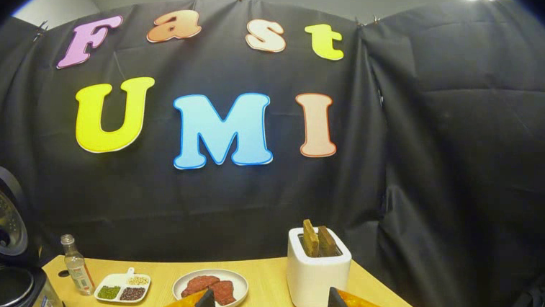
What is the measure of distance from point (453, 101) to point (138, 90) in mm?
1208

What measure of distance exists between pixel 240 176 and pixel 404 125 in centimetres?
75.2

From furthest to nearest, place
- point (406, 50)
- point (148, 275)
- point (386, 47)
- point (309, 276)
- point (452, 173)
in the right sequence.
point (386, 47) → point (406, 50) → point (452, 173) → point (148, 275) → point (309, 276)

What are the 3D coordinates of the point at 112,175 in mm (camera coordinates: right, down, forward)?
(-597, 61, 716)

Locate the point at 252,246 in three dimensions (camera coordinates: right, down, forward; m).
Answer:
(-0.081, 0.415, 0.848)

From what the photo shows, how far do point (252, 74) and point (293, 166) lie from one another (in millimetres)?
483

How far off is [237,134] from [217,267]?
55.4 centimetres

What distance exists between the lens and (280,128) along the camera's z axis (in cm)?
95.2

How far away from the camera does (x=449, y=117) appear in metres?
0.685

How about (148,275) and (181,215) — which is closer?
(148,275)

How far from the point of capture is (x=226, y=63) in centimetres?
92.7

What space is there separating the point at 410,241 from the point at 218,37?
4.270 feet

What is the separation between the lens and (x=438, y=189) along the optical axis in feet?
2.332

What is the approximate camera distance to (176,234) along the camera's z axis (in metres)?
0.766

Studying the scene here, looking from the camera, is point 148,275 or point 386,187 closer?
point 148,275

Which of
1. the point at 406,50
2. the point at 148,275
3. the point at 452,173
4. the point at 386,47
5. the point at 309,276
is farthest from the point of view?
the point at 386,47

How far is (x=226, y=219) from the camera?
2.733 feet

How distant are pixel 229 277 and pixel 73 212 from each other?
0.692 m

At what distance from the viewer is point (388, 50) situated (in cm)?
100.1

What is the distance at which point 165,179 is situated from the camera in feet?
2.579

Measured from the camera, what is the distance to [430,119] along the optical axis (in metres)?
0.774

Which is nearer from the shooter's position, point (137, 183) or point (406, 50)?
point (137, 183)

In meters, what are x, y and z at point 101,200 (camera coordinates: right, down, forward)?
(-0.652, 0.164, 0.685)
